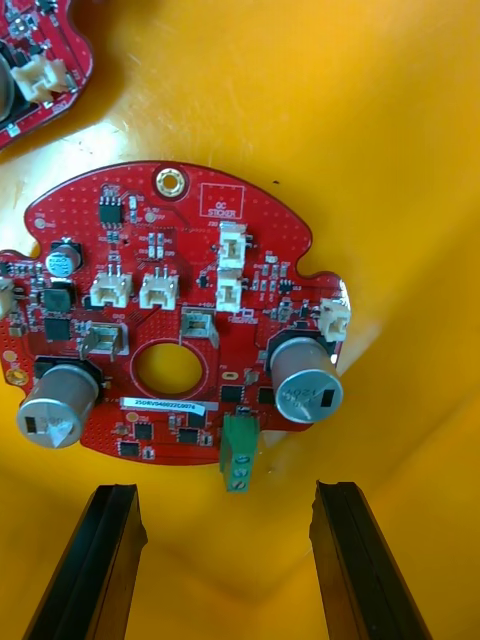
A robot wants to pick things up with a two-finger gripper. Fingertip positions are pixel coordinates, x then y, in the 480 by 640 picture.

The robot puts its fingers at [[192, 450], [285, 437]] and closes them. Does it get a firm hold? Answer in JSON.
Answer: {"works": true}

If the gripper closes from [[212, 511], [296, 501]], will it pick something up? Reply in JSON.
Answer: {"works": false, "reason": "misses"}

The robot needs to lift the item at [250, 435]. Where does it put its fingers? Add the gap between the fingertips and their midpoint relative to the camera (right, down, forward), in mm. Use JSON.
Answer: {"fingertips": [[183, 437], [286, 449]], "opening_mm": 32, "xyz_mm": [2, 40, 118]}

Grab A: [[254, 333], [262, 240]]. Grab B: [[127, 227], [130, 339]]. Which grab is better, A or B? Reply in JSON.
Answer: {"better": "B", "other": "misses"}

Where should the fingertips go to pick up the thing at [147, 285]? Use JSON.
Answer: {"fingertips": [[134, 230], [138, 338]]}

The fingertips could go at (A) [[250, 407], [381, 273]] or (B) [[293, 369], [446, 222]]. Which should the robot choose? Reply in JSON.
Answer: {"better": "A", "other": "finger_hits_object"}

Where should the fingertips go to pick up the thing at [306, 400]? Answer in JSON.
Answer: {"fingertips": [[250, 333], [358, 385]]}

